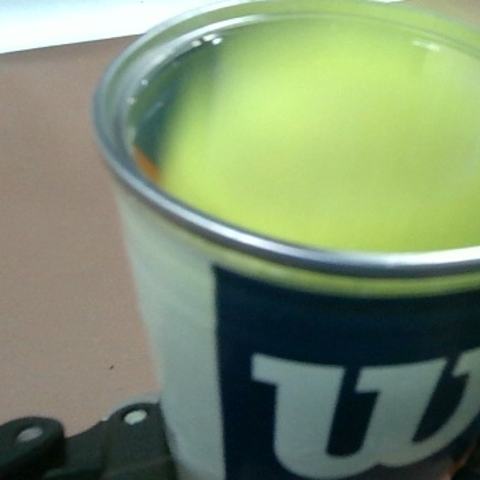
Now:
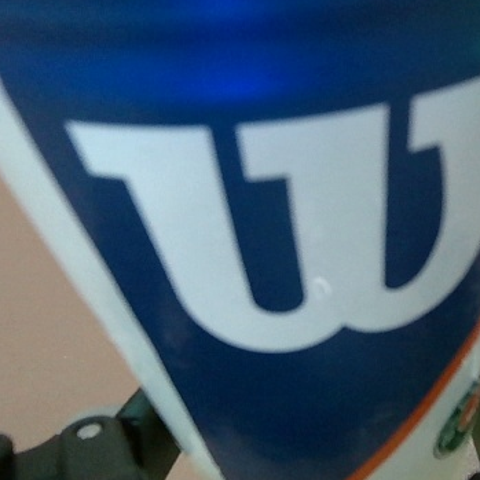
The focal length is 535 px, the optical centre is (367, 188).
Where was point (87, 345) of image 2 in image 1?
[41, 381]
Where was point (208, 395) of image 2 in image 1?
moved
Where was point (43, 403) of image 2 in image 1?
out of view
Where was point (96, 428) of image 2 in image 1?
on the gripper
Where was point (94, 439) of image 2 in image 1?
on the gripper
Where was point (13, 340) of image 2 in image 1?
out of view
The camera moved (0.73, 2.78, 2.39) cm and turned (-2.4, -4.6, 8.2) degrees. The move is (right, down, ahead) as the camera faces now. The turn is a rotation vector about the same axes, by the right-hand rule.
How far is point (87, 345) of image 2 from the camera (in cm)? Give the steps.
Match in image 1: (41, 381)
Lens distortion: small
With the camera's turn undone = (41, 381) rotated by (2.4, 4.6, -8.2) degrees = (129, 388)
Shift in y = 388 - 345 = 43 px
Pixels from centre = 388 - 188 = 200 px
Depth = (focal length × move down - pixels from centre × move ahead) / shift = (535 × 2.78 - 200 × 2.39) / 43 = (1487.3 - 478) / 43 = 1009.3 / 43 = 23.5 cm
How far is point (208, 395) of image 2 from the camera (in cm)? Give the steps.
Match in image 1: it moved, so can't triangulate
Depth by eye ≈ 9.7 cm
